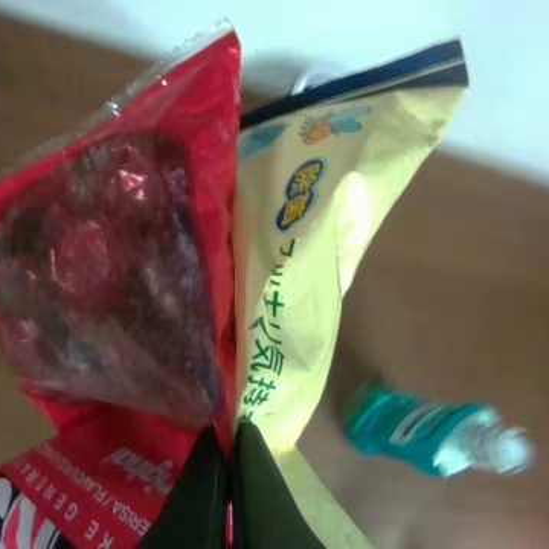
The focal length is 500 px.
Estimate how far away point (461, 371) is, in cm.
55.5
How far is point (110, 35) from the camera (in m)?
0.494
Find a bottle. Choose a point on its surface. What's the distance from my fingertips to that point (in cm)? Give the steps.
Where the fingertips would meet: pixel (229, 450), depth ~ 9.5 cm
Bottle: pixel (452, 439), depth ~ 37.9 cm
Forward = object depth - fingertip depth = 37.9 - 9.5 = 28.4 cm
Right of the fingertips ~ 16.8 cm
Down from the fingertips ~ 9.3 cm
Distance = sqrt(forward**2 + right**2 + down**2) = sqrt(28.4**2 + 16.8**2 + 9.3**2) = 34.3 cm
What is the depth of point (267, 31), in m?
0.459
